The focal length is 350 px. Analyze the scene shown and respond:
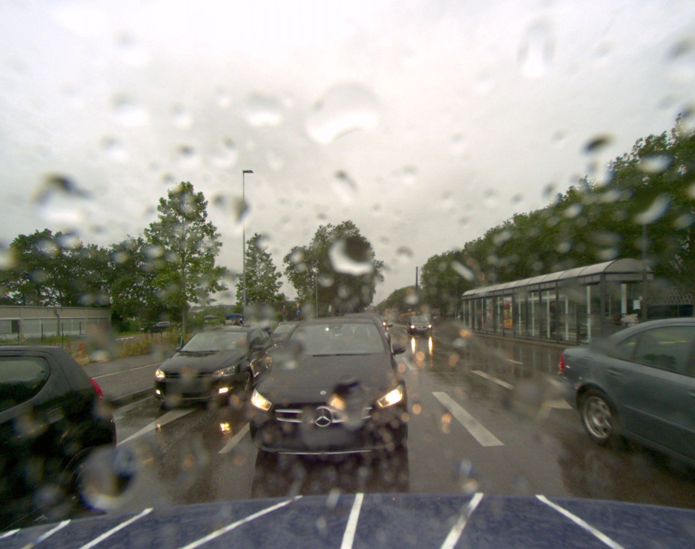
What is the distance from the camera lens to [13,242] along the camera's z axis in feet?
192

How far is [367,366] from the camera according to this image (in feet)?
14.1

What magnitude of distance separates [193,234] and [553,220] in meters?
40.1

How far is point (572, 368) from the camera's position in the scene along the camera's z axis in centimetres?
413

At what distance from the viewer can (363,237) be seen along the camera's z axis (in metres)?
63.4

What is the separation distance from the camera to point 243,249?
2634 cm

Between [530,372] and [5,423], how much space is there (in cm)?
985

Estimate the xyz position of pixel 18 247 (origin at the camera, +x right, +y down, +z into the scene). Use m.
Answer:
(-52.17, -3.98, 59.06)

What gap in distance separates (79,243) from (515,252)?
7244 centimetres

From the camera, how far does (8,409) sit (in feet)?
8.66

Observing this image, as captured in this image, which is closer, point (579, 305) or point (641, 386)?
point (641, 386)

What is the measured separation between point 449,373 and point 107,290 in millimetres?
67710

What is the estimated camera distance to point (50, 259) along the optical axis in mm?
56835

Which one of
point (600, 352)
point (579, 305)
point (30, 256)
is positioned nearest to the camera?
point (600, 352)

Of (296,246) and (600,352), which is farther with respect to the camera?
(296,246)

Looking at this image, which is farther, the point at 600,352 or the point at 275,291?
the point at 275,291

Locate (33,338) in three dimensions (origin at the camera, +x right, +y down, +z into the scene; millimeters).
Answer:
(-31488, 6548, 36149)

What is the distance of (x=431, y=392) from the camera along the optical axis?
707cm

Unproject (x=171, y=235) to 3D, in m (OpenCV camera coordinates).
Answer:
(-8.72, -1.83, 18.27)

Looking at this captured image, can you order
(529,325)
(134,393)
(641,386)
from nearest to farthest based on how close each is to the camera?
(641,386)
(134,393)
(529,325)

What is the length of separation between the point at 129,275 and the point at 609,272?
205 ft

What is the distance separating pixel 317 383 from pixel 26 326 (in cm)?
5389

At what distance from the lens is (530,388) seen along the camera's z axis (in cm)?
714
